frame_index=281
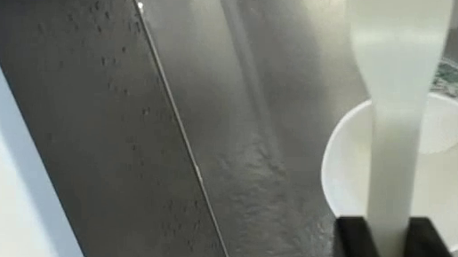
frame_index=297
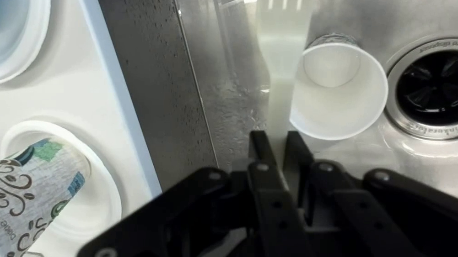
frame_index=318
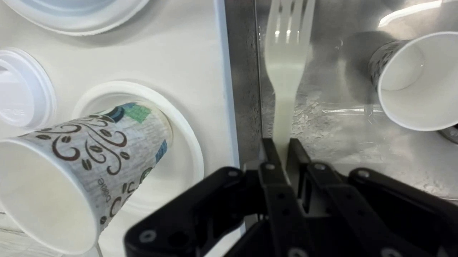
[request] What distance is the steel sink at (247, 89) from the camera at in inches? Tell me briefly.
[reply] Roughly 12.1 inches from the viewpoint.
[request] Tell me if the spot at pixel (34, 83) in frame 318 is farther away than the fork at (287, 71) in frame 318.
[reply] Yep.
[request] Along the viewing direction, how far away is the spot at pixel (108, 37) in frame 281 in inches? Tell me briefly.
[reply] That's 16.5 inches.
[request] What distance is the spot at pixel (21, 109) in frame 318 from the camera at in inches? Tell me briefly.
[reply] It's 11.1 inches away.
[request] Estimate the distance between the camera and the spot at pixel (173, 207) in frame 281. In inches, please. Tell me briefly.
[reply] I'd say 17.8 inches.
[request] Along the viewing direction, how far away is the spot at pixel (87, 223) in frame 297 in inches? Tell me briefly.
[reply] Roughly 14.5 inches.
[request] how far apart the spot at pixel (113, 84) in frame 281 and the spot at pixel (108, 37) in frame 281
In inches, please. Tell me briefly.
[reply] Somewhere around 1.2 inches.
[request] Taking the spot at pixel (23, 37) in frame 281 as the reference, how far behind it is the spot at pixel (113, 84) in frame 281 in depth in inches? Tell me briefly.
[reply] Close to 2.5 inches.
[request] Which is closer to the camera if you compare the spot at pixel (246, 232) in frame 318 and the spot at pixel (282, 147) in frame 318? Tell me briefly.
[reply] Closer: the spot at pixel (246, 232) in frame 318
